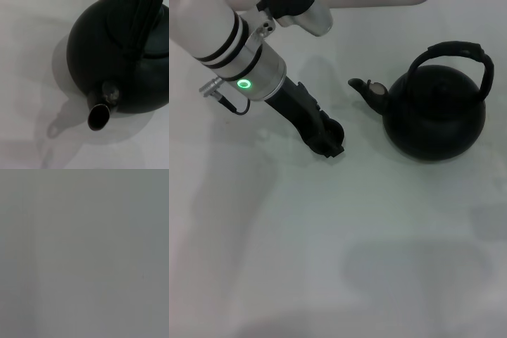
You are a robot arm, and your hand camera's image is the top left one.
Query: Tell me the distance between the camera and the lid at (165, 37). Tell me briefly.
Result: 19.6cm.
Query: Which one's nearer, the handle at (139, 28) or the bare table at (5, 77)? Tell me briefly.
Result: That would be the handle.
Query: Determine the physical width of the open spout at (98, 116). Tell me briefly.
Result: About 2.4cm.
